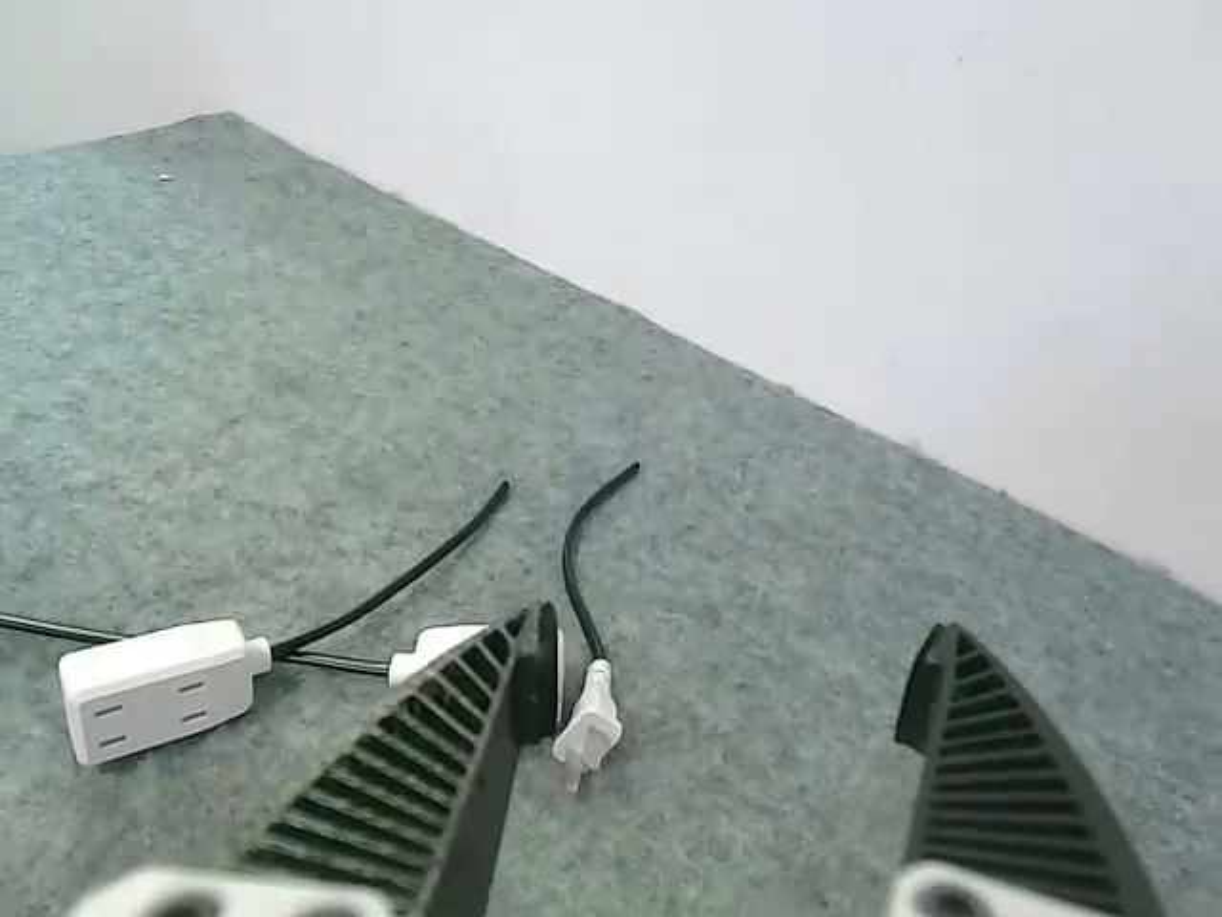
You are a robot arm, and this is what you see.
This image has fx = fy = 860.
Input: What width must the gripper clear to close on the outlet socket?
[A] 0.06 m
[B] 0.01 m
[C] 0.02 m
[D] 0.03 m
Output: D
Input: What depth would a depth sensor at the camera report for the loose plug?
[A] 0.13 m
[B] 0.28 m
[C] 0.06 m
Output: B
